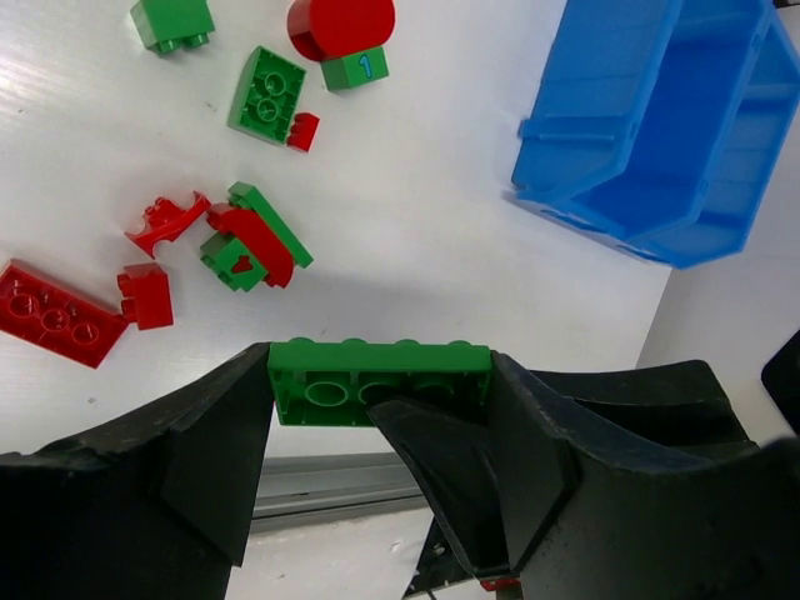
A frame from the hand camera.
Operator: Putting the small green lego at (168, 24) and the red half-round brick at (329, 30) in a lunchbox without changing their sideways order in the image, on which side does the small green lego at (168, 24) end up: right or left?
(A) left (B) right
Robot: A
Operator: Would the claim 'the small green lego at (168, 24) sits to the left of the red half-round brick at (329, 30) from the camera's view' be a mistake?
(A) no (B) yes
Robot: A
